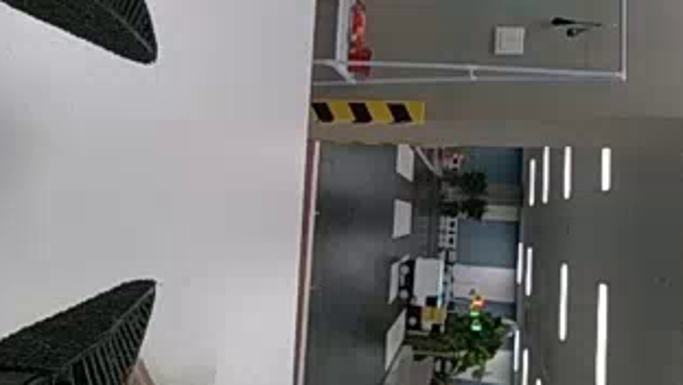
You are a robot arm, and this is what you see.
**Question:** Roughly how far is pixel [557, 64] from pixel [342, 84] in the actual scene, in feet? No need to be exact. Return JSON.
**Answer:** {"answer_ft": 3}

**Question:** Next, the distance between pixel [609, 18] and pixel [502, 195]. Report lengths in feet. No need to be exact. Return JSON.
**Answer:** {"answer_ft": 43}

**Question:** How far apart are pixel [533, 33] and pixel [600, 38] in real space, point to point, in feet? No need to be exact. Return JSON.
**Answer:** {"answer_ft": 1}

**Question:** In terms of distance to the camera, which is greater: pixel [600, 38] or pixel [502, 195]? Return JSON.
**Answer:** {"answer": "pixel [502, 195]"}

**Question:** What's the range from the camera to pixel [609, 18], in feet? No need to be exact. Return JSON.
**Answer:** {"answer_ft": 7}

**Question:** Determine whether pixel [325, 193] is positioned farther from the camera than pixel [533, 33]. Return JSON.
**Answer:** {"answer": true}

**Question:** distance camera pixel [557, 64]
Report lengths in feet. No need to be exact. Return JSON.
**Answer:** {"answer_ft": 7}

